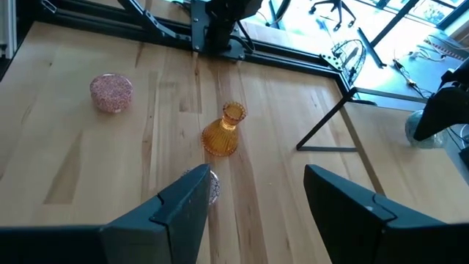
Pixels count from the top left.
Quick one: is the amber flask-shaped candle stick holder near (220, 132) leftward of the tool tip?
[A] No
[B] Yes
[B] Yes
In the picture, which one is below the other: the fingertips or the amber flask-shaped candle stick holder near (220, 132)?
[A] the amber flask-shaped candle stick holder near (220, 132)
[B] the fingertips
[B] the fingertips
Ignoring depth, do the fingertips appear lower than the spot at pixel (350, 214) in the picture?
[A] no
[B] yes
[A] no
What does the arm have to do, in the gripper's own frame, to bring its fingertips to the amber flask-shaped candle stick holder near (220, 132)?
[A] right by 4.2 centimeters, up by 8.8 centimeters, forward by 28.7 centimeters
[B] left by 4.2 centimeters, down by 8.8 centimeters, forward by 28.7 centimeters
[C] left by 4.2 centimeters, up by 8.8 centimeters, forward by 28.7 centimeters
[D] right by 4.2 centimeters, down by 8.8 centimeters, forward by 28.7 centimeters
[B] left by 4.2 centimeters, down by 8.8 centimeters, forward by 28.7 centimeters
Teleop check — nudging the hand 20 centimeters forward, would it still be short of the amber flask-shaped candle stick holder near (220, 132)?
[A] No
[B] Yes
[B] Yes
